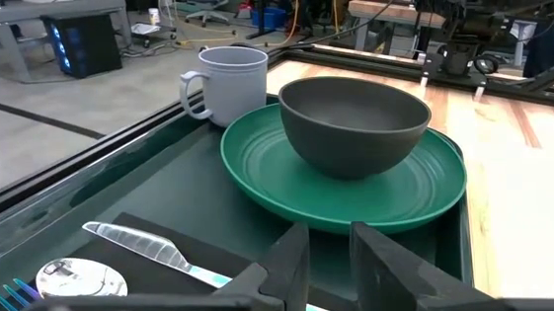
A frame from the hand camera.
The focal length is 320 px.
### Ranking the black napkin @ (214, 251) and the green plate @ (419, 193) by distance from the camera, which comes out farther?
green plate

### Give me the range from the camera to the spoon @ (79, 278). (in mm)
214

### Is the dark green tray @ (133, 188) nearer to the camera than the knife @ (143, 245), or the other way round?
knife

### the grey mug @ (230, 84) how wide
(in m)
0.11

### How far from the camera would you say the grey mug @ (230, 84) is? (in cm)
40

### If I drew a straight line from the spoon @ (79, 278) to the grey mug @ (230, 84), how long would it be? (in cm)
27

